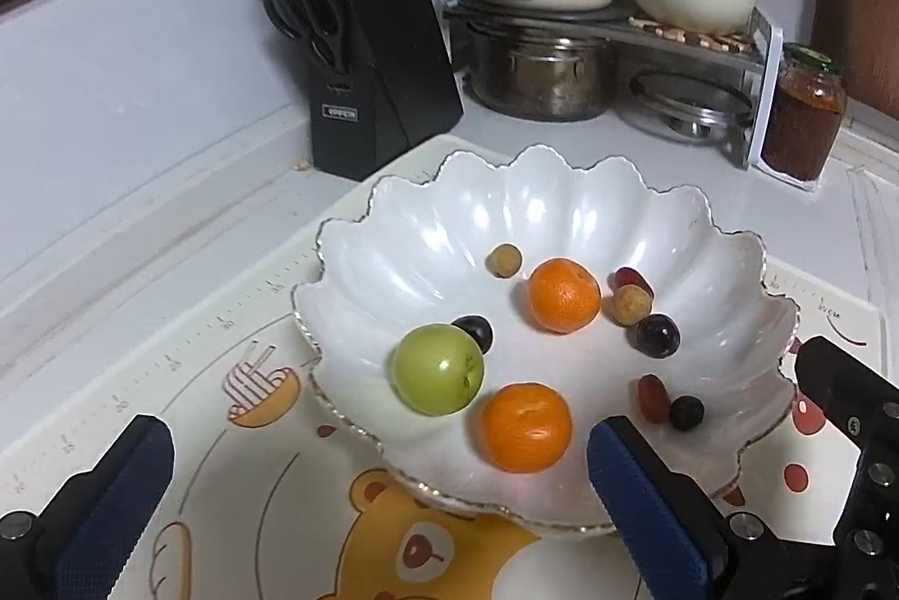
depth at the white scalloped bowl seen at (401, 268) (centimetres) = 34.1
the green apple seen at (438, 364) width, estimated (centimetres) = 4.9
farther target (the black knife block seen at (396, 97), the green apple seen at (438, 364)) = black knife block
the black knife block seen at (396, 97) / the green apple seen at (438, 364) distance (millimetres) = 297
